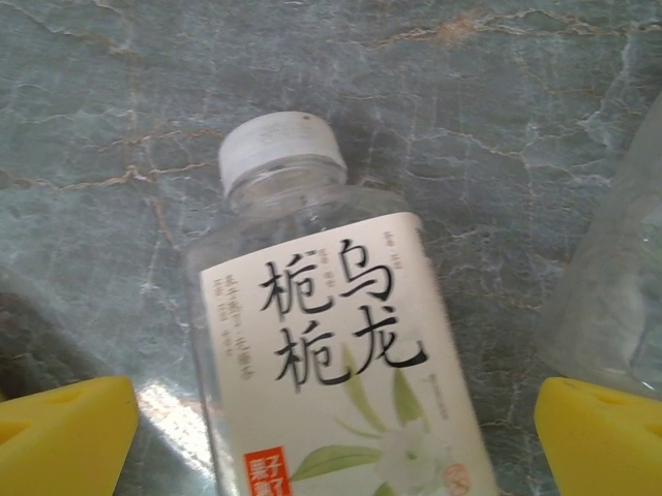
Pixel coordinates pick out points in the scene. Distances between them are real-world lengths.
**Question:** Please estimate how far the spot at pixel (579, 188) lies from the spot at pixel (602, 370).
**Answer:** about 60 mm

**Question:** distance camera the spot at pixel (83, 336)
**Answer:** about 168 mm

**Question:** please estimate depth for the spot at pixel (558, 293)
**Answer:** about 133 mm

